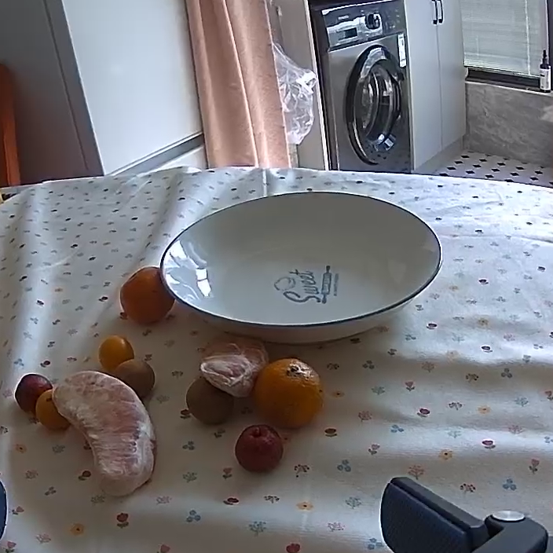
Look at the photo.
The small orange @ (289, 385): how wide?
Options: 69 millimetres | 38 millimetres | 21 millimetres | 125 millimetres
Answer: 38 millimetres
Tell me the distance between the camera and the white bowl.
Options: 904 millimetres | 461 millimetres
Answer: 461 millimetres
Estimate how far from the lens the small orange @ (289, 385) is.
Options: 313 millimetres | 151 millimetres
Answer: 313 millimetres
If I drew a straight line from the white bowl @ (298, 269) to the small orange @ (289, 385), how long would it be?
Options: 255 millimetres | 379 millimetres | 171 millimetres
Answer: 171 millimetres
